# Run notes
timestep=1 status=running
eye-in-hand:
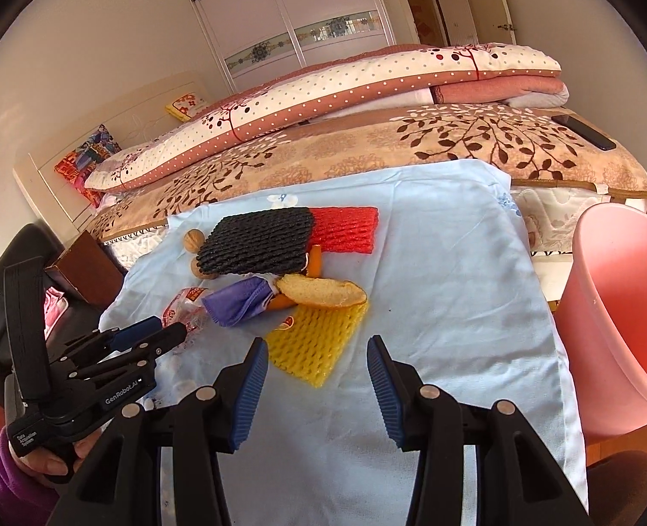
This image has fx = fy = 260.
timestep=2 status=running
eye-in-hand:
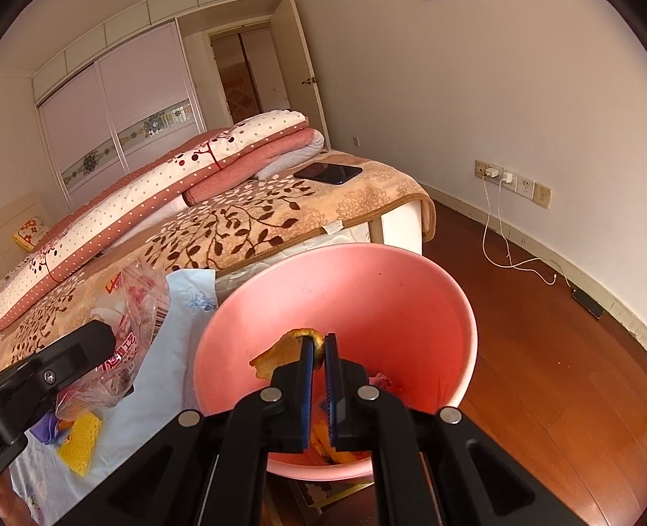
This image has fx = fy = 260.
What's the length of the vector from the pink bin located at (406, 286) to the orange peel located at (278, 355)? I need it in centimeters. 16.9 cm
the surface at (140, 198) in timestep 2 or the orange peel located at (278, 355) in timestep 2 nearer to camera The orange peel located at (278, 355) in timestep 2
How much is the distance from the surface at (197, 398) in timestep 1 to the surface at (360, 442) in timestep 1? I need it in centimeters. 10.8 cm
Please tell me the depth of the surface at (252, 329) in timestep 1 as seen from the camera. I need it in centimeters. 21.7 cm
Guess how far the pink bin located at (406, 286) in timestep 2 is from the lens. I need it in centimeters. 25.3 cm
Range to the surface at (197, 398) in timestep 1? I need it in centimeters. 6.8 cm
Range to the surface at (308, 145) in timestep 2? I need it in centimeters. 65.0 cm
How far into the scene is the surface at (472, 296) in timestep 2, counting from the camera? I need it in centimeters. 82.4 cm
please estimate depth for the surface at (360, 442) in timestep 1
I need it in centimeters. 12.9 cm
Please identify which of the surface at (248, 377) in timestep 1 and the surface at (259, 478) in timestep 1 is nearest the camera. The surface at (248, 377) in timestep 1
